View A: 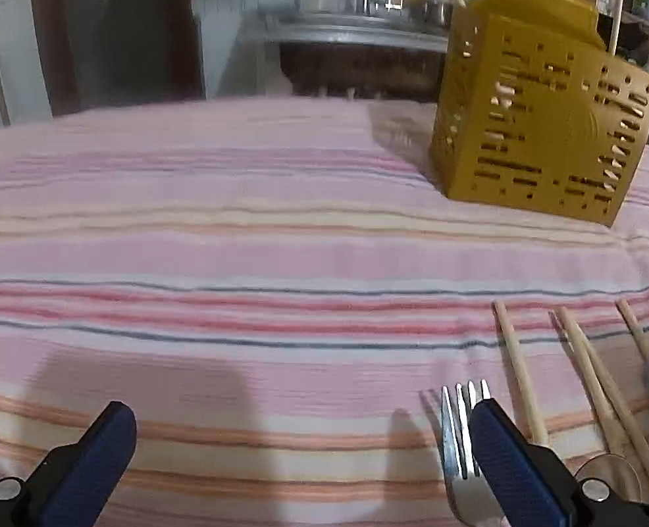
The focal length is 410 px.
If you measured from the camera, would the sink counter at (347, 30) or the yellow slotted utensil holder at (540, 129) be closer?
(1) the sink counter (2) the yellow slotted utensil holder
(2) the yellow slotted utensil holder
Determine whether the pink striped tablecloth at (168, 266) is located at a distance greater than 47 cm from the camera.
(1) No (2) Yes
(1) No
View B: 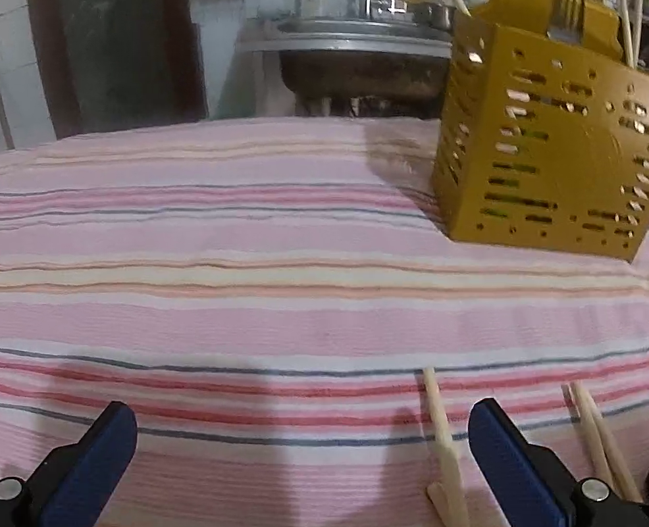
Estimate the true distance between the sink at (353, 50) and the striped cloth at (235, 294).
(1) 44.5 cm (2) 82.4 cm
(2) 82.4 cm
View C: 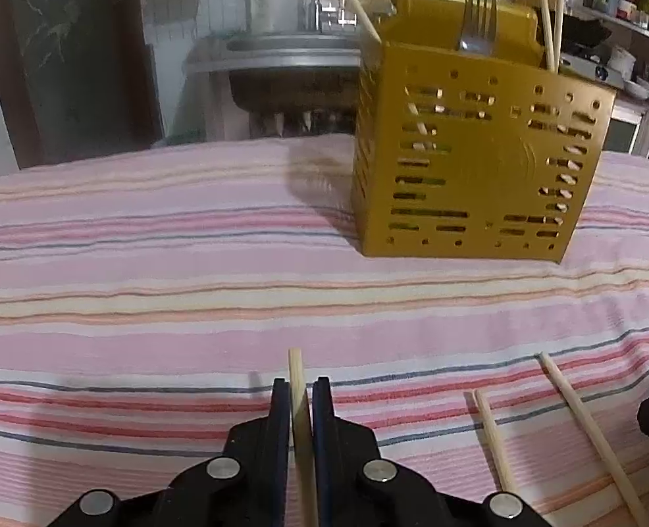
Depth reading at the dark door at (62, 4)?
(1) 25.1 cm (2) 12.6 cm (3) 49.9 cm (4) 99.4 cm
(4) 99.4 cm
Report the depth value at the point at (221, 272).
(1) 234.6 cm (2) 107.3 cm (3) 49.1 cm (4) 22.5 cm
(4) 22.5 cm
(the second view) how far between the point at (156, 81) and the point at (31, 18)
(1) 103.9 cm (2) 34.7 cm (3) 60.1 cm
(3) 60.1 cm
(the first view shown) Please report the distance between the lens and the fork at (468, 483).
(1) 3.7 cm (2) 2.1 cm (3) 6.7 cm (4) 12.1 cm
(4) 12.1 cm
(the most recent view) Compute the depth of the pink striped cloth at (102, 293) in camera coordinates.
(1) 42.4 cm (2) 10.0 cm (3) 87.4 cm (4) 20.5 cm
(4) 20.5 cm
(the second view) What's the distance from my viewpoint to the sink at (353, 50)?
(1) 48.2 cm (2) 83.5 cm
(2) 83.5 cm
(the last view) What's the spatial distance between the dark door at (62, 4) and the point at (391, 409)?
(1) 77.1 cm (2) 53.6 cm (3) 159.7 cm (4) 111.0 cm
(3) 159.7 cm
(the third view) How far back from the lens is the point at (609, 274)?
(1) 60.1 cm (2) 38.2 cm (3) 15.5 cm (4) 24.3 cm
(4) 24.3 cm
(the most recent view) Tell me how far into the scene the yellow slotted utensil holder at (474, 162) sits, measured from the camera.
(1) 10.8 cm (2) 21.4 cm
(2) 21.4 cm
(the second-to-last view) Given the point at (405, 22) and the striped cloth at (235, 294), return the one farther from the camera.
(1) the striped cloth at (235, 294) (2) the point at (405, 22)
(2) the point at (405, 22)
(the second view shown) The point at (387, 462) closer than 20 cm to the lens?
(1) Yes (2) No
(1) Yes
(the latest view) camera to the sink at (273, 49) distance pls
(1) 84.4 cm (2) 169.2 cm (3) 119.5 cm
(1) 84.4 cm
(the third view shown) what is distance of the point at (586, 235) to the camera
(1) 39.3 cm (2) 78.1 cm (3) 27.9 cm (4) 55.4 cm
(3) 27.9 cm
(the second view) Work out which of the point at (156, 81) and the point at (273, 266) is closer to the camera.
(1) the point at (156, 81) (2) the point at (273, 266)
(2) the point at (273, 266)
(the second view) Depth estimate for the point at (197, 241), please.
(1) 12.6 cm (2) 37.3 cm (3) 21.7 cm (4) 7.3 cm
(3) 21.7 cm
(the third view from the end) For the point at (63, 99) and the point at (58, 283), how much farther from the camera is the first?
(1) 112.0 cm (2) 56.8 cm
(1) 112.0 cm
